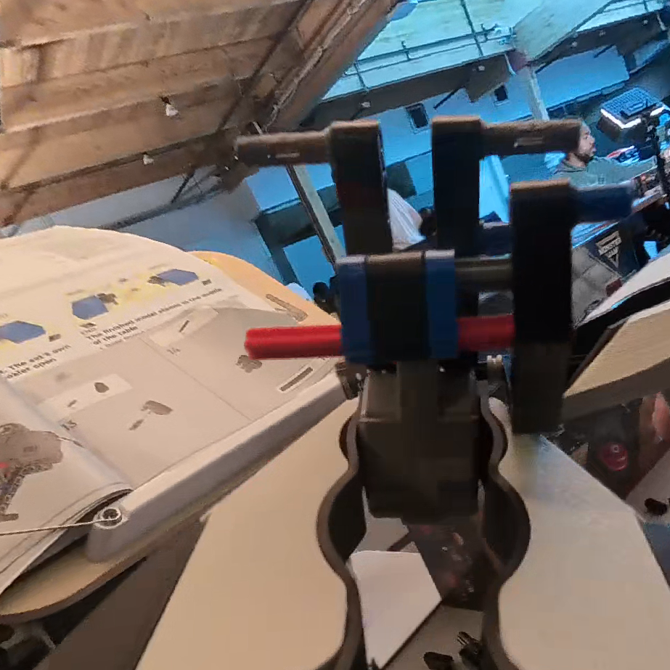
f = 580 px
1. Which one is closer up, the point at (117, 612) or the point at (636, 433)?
The point at (117, 612), by the look of it.
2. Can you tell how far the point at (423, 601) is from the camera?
The depth is 15.8 inches.
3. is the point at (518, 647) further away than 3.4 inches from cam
No.
